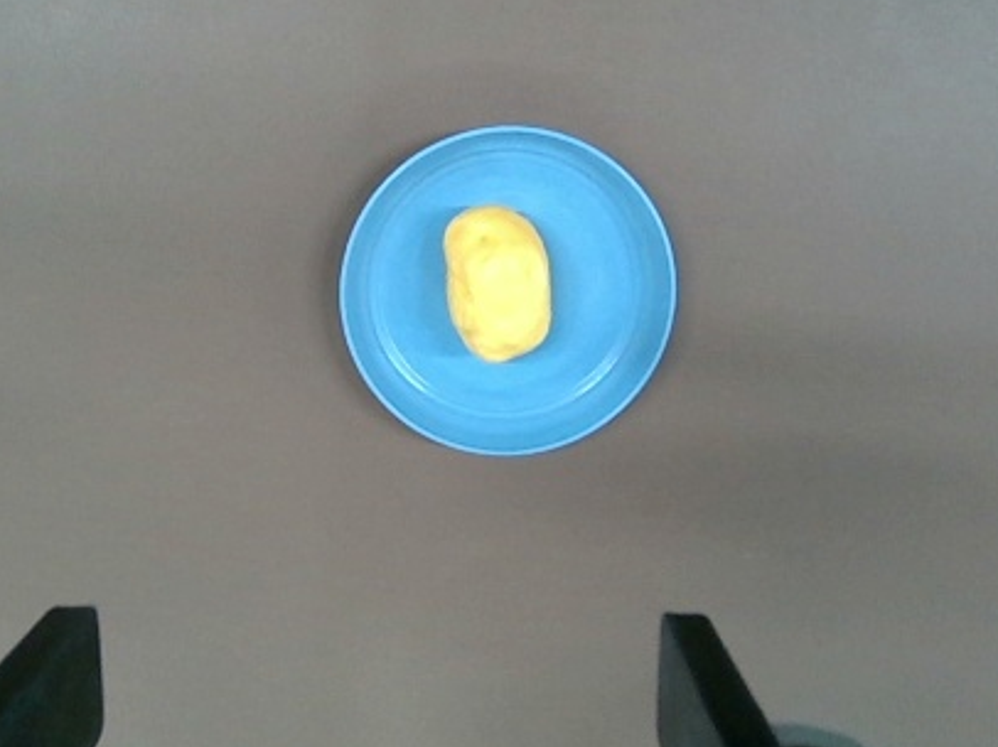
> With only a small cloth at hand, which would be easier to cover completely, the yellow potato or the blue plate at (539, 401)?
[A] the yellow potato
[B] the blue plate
A
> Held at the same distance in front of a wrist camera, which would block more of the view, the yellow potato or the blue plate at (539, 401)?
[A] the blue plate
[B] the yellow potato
A
